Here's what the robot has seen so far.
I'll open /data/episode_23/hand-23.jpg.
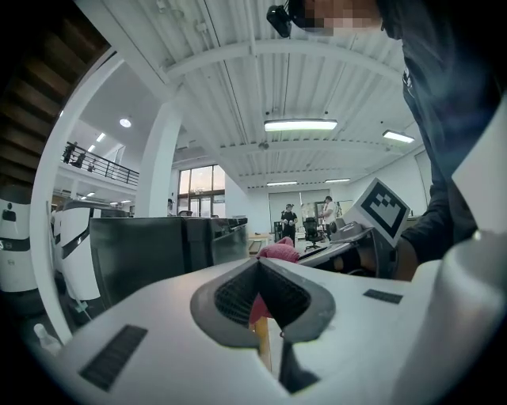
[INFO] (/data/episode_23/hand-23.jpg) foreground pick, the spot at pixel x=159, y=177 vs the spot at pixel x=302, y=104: The spot at pixel x=159, y=177
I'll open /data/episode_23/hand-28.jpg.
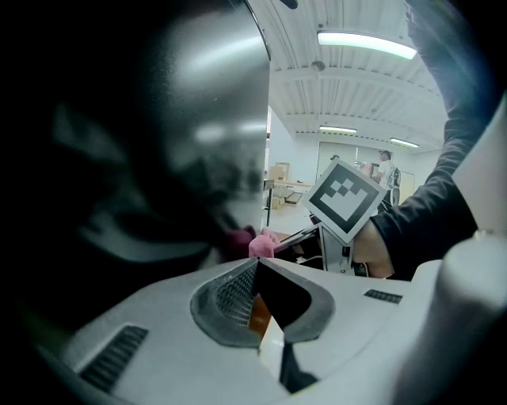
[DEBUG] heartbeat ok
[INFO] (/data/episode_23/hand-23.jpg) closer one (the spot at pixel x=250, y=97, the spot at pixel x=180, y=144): The spot at pixel x=250, y=97
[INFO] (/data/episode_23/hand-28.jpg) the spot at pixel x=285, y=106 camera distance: 9.4 ft
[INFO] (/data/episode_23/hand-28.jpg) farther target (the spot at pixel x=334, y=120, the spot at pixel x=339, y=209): The spot at pixel x=334, y=120
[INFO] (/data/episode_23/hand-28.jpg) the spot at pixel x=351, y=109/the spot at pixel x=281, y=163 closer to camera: The spot at pixel x=351, y=109
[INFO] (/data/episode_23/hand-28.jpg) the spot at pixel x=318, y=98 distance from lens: 7.1 ft
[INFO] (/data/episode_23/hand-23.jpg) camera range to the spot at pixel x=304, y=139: 8.0 ft
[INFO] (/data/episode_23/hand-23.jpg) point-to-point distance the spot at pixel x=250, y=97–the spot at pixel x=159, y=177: 5.2 ft
